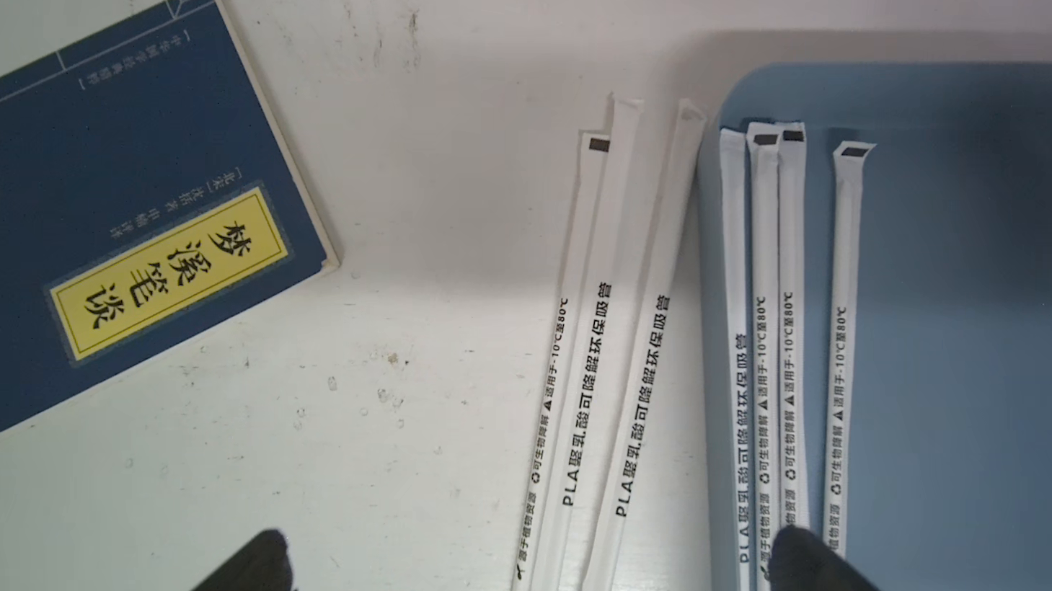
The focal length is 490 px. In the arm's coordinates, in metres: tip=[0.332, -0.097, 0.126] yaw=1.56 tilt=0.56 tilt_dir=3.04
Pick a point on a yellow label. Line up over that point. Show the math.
Yellow label: at (164, 275)
Going straight down, the gripper lands at: (529, 429)
Offset right in the picture ~ -0.150 m
Offset up in the picture ~ 0.061 m
Picture right, in the arm's axes = (cos(yaw), sin(yaw)) = (cos(1.56), sin(1.56)) = (0.011, 1.000)
Picture up, in the arm's axes = (-sin(yaw), cos(yaw)) = (-1.000, 0.011)
Move = offset right * picture right + offset up * picture up = -0.150 * (0.011, 1.000) + 0.061 * (-1.000, 0.011) = (-0.063, -0.149) m
Goal = tip + move = (0.332, -0.097) + (-0.063, -0.149) = (0.269, -0.246) m
Distance to move = sqrt((-0.063)**2 + (-0.149)**2) = 0.162 m
Lined up to begin with (within 0.02 m)? 0.162 >= 0.02, so no
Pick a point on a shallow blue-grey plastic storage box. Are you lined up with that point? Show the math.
Shallow blue-grey plastic storage box: at (1024, 504)
Going straight down, the gripper lands at: (529, 429)
Offset right in the picture ~ 0.220 m
Offset up in the picture ~ -0.033 m
Picture right, in the arm's axes = (cos(yaw), sin(yaw)) = (cos(1.56), sin(1.56)) = (0.011, 1.000)
Picture up, in the arm's axes = (-sin(yaw), cos(yaw)) = (-1.000, 0.011)
Move = offset right * picture right + offset up * picture up = 0.220 * (0.011, 1.000) + (-0.033) * (-1.000, 0.011) = (0.035, 0.220) m
Goal = tip + move = (0.332, -0.097) + (0.035, 0.220) = (0.367, 0.123) m
Distance to move = sqrt(0.035**2 + 0.220**2) = 0.223 m
Lined up (within 0.02 m)? 0.223 >= 0.02, so no
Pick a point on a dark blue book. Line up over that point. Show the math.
Dark blue book: at (86, 209)
Going straight down, the gripper lands at: (529, 429)
Offset right in the picture ~ -0.183 m
Offset up in the picture ~ 0.087 m
Picture right, in the arm's axes = (cos(yaw), sin(yaw)) = (cos(1.56), sin(1.56)) = (0.011, 1.000)
Picture up, in the arm's axes = (-sin(yaw), cos(yaw)) = (-1.000, 0.011)
Move = offset right * picture right + offset up * picture up = -0.183 * (0.011, 1.000) + 0.087 * (-1.000, 0.011) = (-0.089, -0.182) m
Goal = tip + move = (0.332, -0.097) + (-0.089, -0.182) = (0.243, -0.279) m
Distance to move = sqrt((-0.089)**2 + (-0.182)**2) = 0.203 m
Lined up to begin with (within 0.02 m)? 0.203 >= 0.02, so no
